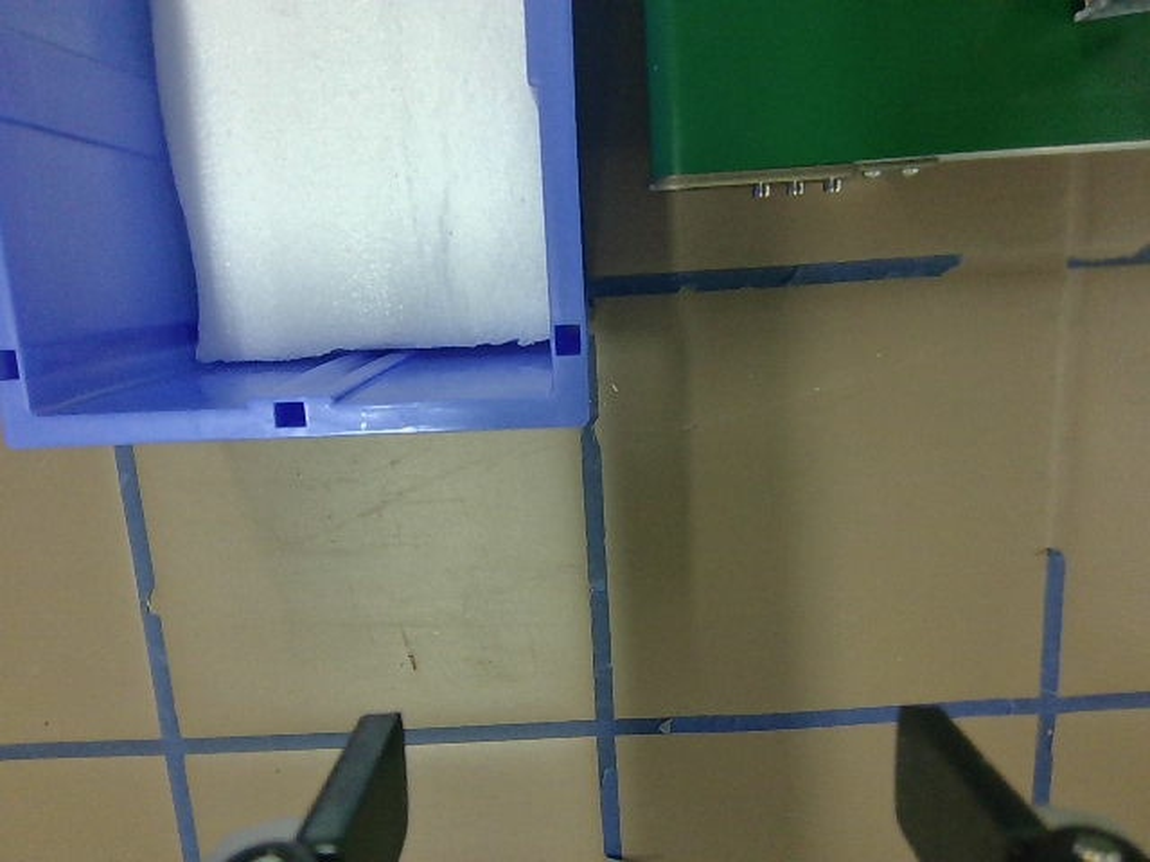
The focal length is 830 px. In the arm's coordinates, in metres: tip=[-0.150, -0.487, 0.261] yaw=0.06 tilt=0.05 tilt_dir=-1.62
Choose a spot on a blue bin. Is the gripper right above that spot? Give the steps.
Blue bin: pixel (101, 369)
Spot straight below the gripper: (610, 463)
Offset right in the picture ≈ -0.199 m
Offset up in the picture ≈ 0.060 m
Picture right, in the arm's axes = (cos(yaw), sin(yaw)) = (cos(0.06), sin(0.06)) = (0.998, 0.060)
Picture up, in the arm's axes = (-sin(yaw), cos(yaw)) = (-0.060, 0.998)
Move = offset right · picture right + offset up · picture up = -0.199 · (0.998, 0.060) + 0.060 · (-0.060, 0.998) = (-0.202, 0.048) m
Goal = tip + move = (-0.150, -0.487) + (-0.202, 0.048) = (-0.352, -0.439) m
Length of the move = √((-0.202)² + 0.048²) = 0.208 m
Lined up (within 0.02 m)? 0.208 ≥ 0.02, so no
